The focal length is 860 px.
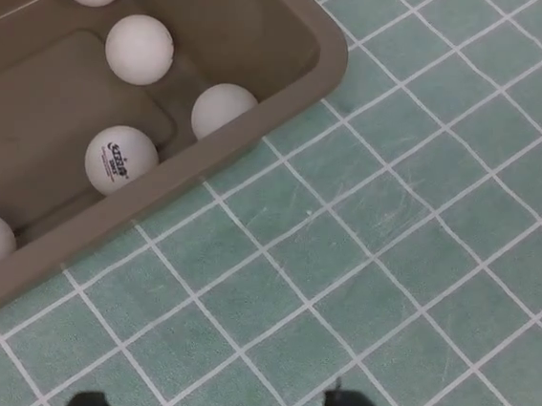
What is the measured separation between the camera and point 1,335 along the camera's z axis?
1.401ft

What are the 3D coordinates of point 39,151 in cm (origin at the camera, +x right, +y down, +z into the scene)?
(-13.0, -2.9, 47.7)

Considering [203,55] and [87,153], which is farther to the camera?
[203,55]

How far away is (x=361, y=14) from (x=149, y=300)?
248 millimetres

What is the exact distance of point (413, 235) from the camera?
494mm

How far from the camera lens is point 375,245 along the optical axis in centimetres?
48.7

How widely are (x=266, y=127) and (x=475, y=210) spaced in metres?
0.165

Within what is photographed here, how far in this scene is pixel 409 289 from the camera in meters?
0.476

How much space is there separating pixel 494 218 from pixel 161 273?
196 millimetres

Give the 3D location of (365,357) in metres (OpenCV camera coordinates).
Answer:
(0.049, 0.081, 0.452)

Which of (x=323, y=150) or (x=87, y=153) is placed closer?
(x=87, y=153)

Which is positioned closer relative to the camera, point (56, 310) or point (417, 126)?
point (56, 310)

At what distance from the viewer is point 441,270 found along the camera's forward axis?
48.5 cm

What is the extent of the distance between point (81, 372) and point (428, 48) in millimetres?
304

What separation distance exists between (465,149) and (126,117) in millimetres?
203

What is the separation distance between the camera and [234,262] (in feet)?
1.535

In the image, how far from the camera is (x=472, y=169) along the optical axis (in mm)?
524

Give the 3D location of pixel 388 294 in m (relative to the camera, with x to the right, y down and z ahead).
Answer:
(0.063, 0.050, 0.473)

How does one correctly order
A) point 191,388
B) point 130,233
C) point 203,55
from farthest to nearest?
point 203,55 > point 130,233 > point 191,388

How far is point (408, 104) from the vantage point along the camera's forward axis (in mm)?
543

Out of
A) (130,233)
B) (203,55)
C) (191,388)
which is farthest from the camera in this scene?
(203,55)

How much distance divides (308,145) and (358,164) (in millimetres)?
32

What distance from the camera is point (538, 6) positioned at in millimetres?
602
